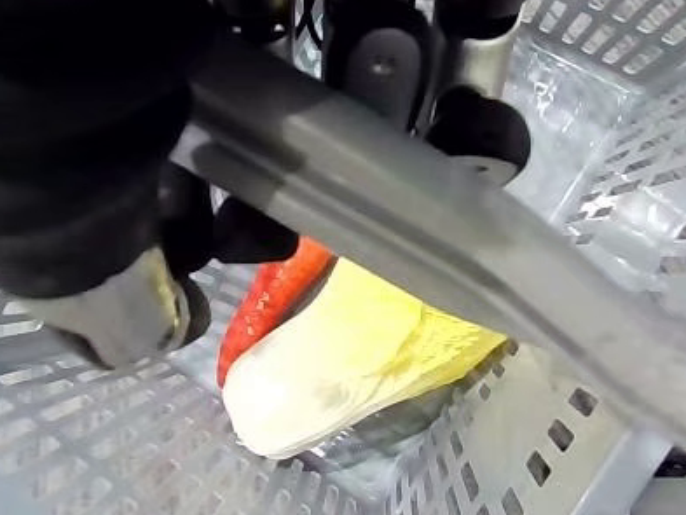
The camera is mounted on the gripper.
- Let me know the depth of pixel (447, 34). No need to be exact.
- Approximately 11 cm.
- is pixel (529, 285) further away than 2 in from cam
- Yes.
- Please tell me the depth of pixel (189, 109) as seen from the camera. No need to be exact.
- Approximately 7 cm.
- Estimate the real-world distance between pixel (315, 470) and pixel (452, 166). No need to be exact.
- Approximately 31 cm.
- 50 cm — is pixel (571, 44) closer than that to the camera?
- Yes.
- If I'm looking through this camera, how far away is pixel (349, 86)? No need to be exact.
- Approximately 9 cm.
